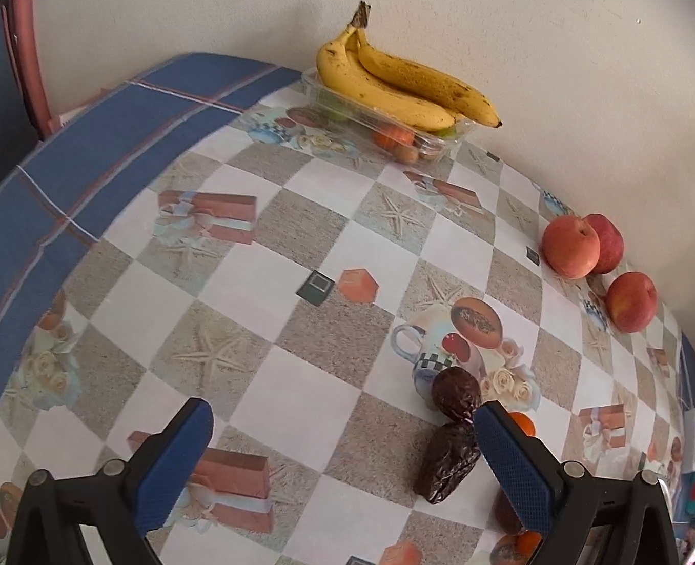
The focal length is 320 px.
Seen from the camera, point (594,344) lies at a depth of 25.2 centimetres.
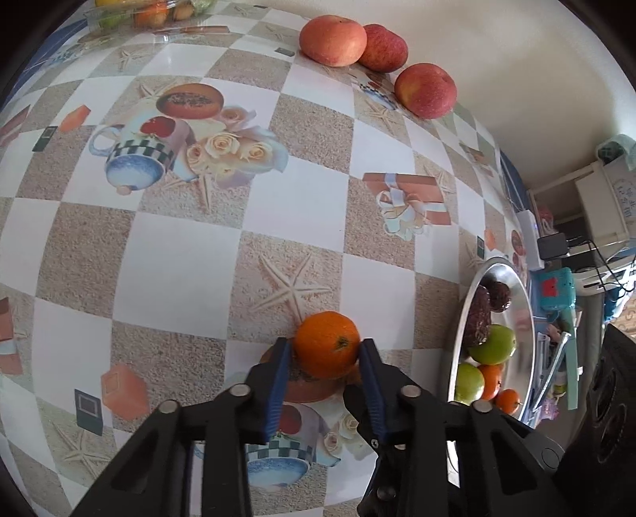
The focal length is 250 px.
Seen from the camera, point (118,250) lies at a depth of 9.4 centimetres.
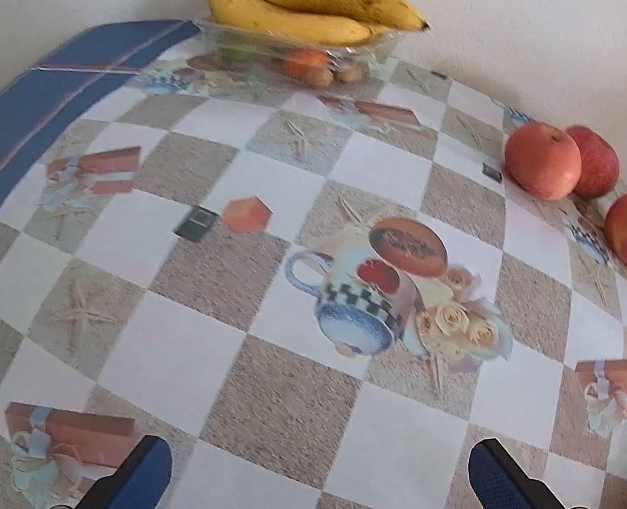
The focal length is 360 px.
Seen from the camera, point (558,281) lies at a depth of 21.5 centimetres.
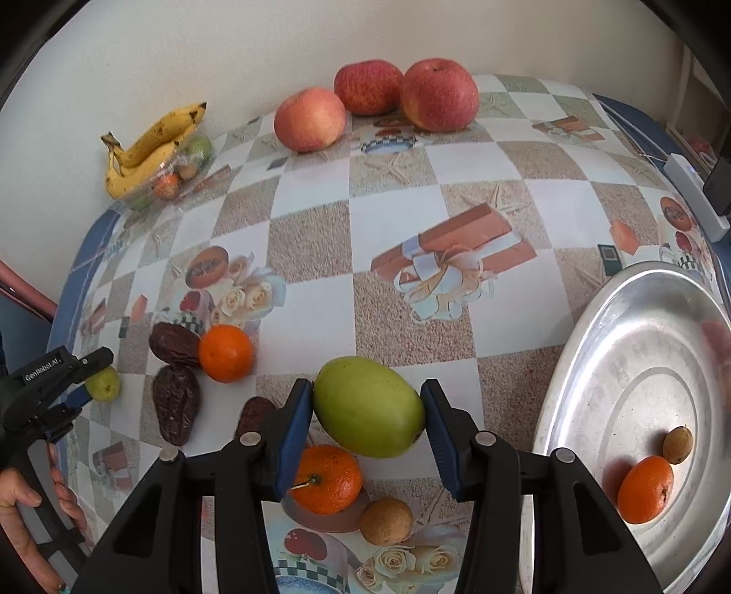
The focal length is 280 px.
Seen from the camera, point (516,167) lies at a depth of 16.9 centimetres.
